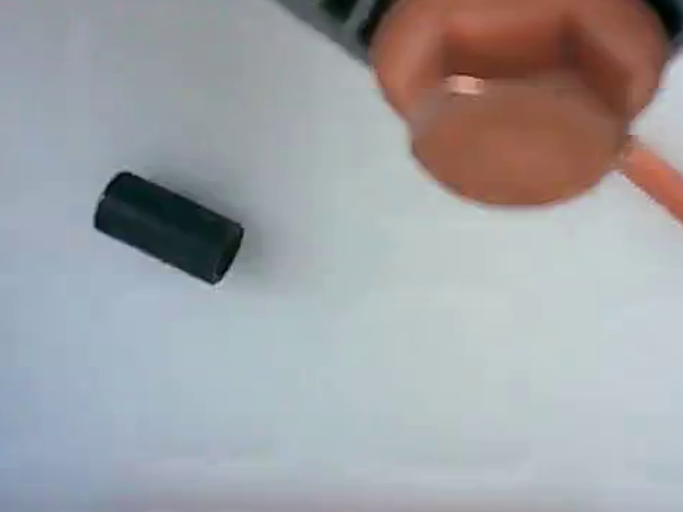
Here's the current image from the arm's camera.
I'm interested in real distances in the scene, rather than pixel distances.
line length point (x=118, y=373) to point (x=96, y=357)	0.5 inches
point (x=254, y=361) to point (x=129, y=480) straight line	3.1 inches
point (x=63, y=509) depth	12.3 inches
point (x=254, y=361) depth (from camera)	13.3 inches
sensor-to-point (x=129, y=480) distance	12.5 inches
point (x=61, y=409)–point (x=23, y=340) distance	1.5 inches
point (x=96, y=357) observed depth	12.8 inches
